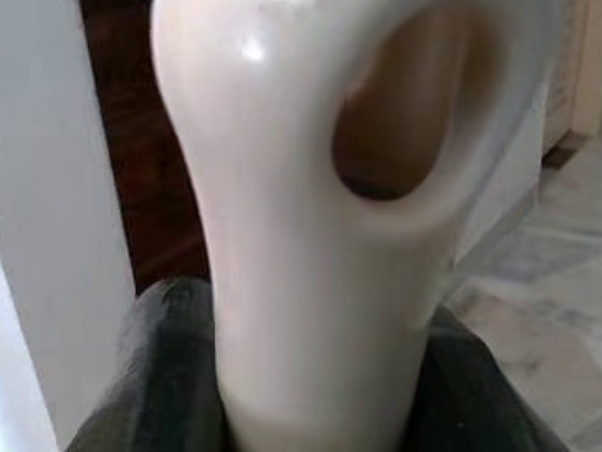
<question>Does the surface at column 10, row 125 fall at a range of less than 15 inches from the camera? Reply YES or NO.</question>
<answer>NO</answer>
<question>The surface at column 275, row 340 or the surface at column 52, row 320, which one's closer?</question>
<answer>surface at column 275, row 340</answer>
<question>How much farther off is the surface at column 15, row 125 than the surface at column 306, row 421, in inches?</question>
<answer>20.8</answer>
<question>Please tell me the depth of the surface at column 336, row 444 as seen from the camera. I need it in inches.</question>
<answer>2.5</answer>
